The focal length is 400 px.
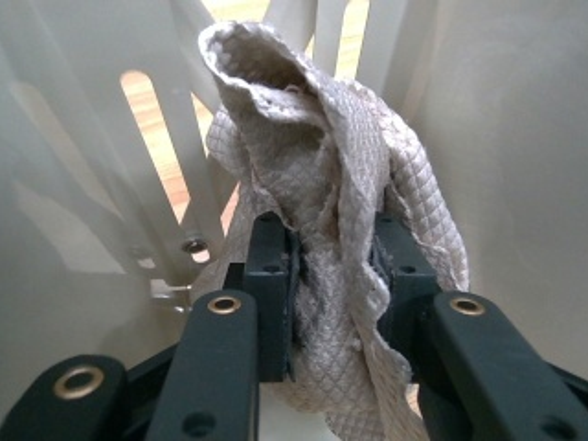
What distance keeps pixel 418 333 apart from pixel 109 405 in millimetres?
56

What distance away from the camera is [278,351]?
0.080 m

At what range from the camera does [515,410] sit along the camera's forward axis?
0.051 metres

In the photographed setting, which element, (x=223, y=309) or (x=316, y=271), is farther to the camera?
(x=316, y=271)

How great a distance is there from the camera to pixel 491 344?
0.204ft

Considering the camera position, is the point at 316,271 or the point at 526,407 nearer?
the point at 526,407

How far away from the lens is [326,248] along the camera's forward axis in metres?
0.092

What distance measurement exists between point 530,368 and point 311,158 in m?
0.058

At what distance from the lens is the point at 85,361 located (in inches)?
2.38

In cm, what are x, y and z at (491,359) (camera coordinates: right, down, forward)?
(2.9, 2.0, 5.9)

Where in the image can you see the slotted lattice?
(169, 173)

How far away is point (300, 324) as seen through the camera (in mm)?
88

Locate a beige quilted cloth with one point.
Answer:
(307, 118)

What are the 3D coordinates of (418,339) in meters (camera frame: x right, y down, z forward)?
(0.024, 0.023, 0.079)

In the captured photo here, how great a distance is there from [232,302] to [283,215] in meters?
0.029

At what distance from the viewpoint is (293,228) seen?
0.310ft

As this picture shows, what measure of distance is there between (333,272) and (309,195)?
1.8 cm

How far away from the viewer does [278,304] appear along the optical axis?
78 millimetres
